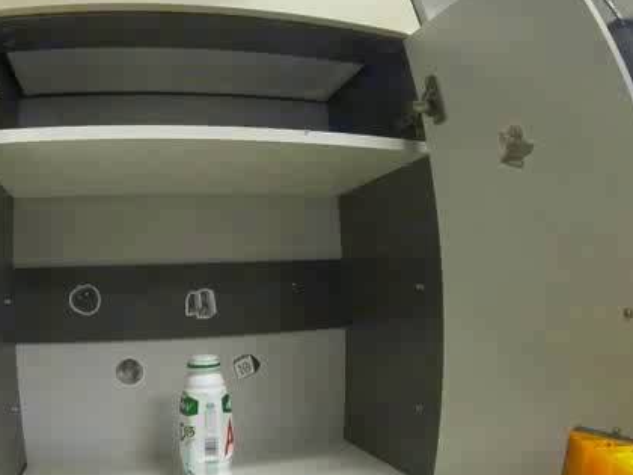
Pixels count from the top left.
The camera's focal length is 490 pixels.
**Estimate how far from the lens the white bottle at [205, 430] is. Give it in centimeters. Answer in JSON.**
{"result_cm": 50.1}

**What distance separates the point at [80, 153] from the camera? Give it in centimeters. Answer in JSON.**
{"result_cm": 44.7}

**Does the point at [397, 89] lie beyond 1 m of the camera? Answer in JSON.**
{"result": false}

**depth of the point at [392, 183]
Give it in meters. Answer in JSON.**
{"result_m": 0.635}

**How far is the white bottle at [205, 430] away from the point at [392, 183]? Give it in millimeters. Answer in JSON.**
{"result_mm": 421}

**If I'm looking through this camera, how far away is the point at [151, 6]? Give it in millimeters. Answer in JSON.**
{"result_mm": 435}

